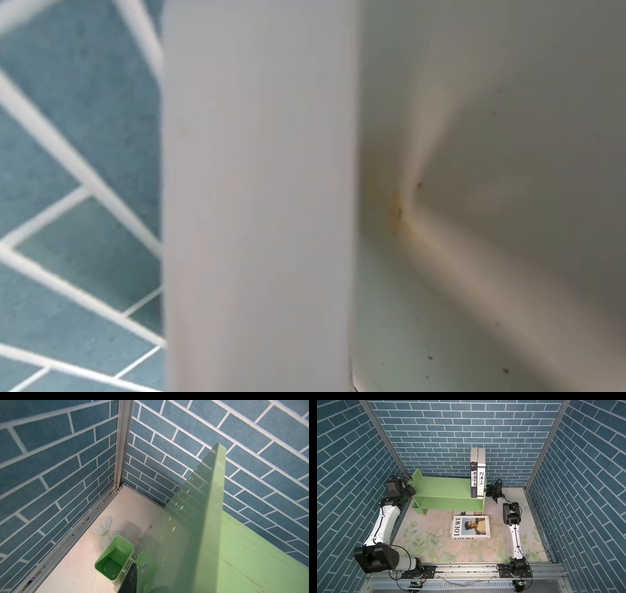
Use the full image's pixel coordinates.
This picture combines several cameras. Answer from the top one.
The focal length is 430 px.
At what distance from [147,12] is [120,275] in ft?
0.401

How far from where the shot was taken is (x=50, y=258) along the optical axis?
0.161 meters

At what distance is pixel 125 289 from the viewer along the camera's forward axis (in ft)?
0.684

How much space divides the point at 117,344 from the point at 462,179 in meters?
0.218

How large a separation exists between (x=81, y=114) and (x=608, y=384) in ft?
0.508

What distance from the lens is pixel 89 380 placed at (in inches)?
9.77

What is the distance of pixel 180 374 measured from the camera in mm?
68

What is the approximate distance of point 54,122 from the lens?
126mm

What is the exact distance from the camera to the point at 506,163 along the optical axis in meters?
0.092

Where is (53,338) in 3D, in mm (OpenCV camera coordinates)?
(-130, 67, 197)

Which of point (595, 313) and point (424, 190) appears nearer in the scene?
point (595, 313)

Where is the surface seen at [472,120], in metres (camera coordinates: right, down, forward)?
(0.032, -0.014, 0.094)

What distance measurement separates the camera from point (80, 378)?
238mm

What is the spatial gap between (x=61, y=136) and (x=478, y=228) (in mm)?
126

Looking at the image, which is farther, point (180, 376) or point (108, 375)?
point (108, 375)

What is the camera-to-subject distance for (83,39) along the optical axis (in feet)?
0.381

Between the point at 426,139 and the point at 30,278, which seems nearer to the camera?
the point at 426,139
